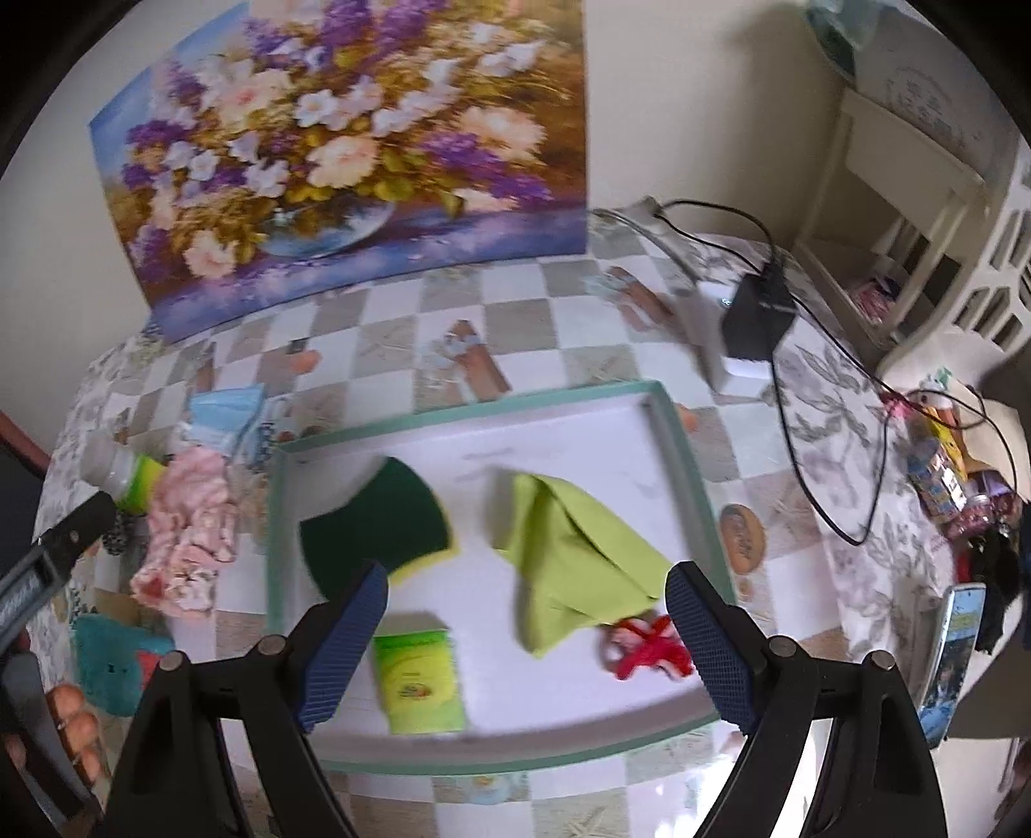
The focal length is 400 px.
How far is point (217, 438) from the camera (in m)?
0.287
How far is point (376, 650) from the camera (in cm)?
20.7
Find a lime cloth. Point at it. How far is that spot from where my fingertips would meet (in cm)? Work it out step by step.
Where the fingertips would meet: pixel (525, 563), depth ≈ 12.9 cm
Lime cloth: pixel (588, 571), depth ≈ 22.6 cm
Ahead = object depth - fingertip depth = 22.6 - 12.9 = 9.7 cm
Right of the fingertips ≈ 3.8 cm
Down from the fingertips ≈ 3.3 cm
Total distance = √(ahead² + right² + down²) = √(9.7² + 3.8² + 3.3²) = 10.9 cm
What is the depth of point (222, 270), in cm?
34.0
